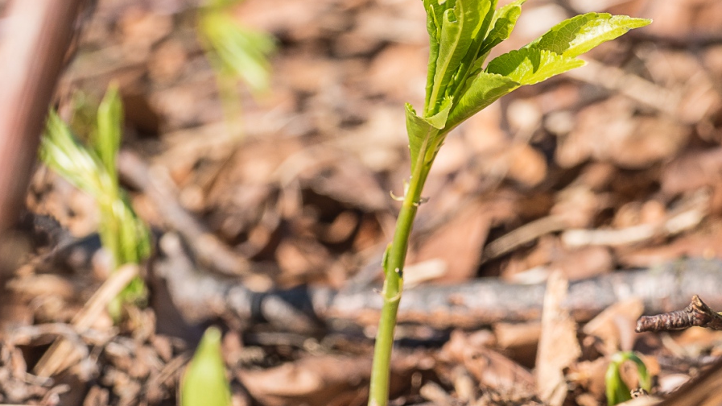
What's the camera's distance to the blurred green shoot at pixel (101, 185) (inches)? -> approximately 10.1 inches
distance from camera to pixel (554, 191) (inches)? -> approximately 13.8 inches
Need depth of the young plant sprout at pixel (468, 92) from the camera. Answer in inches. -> approximately 6.4 inches
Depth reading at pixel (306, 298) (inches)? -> approximately 10.5 inches
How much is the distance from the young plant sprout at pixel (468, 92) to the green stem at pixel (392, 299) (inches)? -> approximately 2.0 inches
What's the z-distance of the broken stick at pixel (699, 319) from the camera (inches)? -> approximately 7.0 inches
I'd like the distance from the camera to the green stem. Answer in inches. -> approximately 7.3 inches
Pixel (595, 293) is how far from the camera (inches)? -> approximately 9.8 inches
